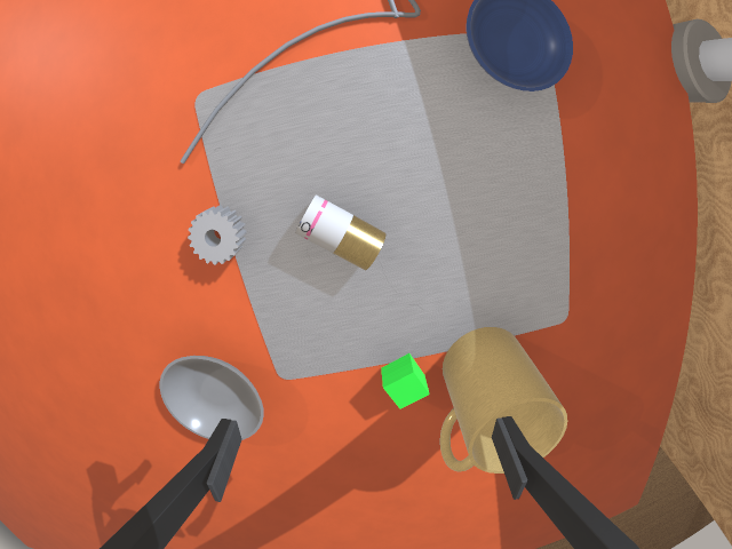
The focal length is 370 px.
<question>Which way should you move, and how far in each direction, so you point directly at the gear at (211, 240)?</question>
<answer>Left by 12.5 cm, up by 2.2 cm</answer>
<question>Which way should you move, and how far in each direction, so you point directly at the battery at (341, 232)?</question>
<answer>Left by 1.7 cm, up by 3.2 cm</answer>
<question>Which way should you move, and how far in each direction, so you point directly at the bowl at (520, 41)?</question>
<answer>Right by 12.4 cm, up by 18.6 cm</answer>
